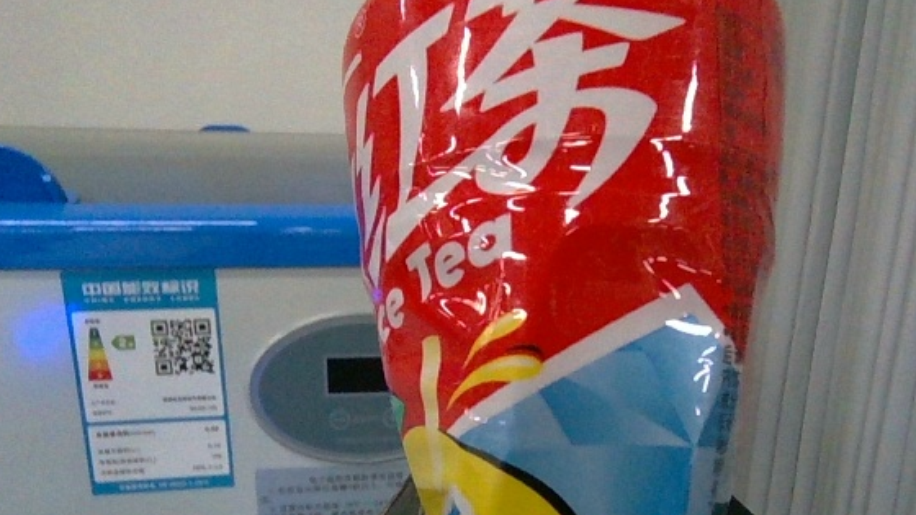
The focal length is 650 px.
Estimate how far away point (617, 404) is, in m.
0.07
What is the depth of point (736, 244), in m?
0.07
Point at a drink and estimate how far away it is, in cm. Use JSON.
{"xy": [566, 347], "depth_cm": 6.6}
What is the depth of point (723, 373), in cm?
6.6
